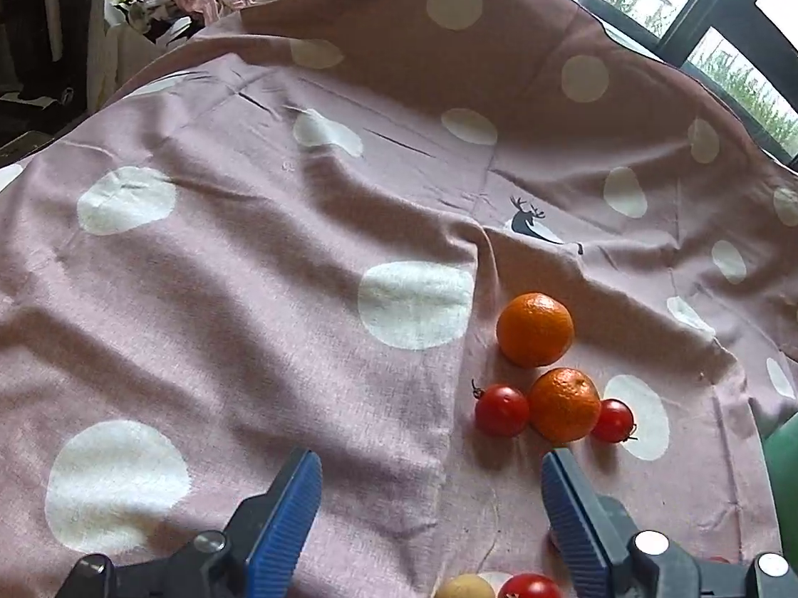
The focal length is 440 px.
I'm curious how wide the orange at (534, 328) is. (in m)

0.045 m

